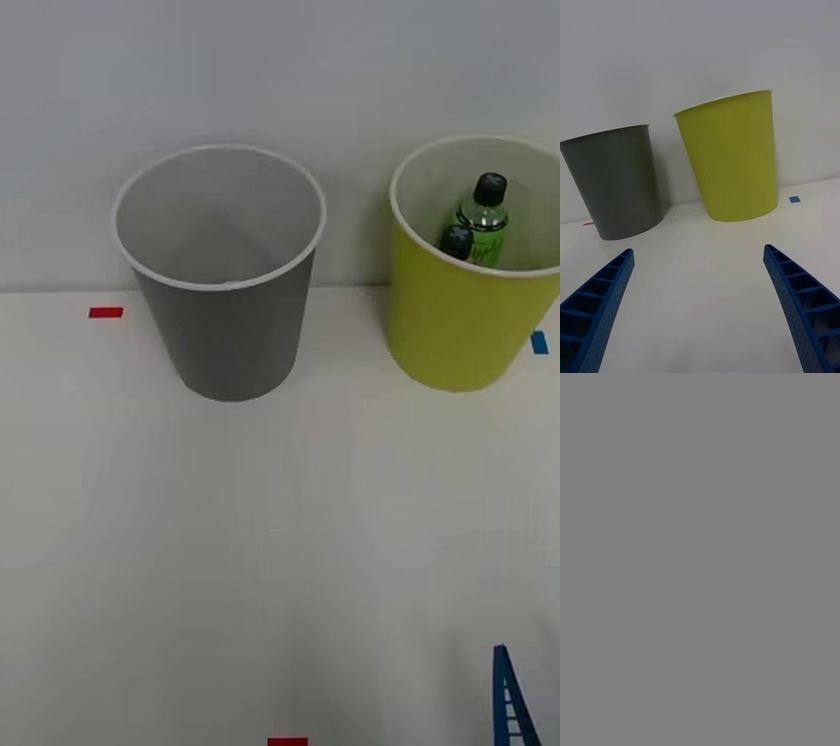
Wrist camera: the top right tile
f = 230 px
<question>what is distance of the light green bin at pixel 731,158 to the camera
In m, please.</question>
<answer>0.421 metres</answer>
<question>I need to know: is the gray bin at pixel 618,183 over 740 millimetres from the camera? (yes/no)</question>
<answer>No</answer>
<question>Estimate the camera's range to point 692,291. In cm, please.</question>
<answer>28.4 centimetres</answer>
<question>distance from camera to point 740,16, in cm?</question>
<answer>50.5 centimetres</answer>
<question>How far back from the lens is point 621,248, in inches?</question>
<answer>18.0 inches</answer>
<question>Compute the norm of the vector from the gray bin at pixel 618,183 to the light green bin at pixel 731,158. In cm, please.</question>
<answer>23.6 centimetres</answer>
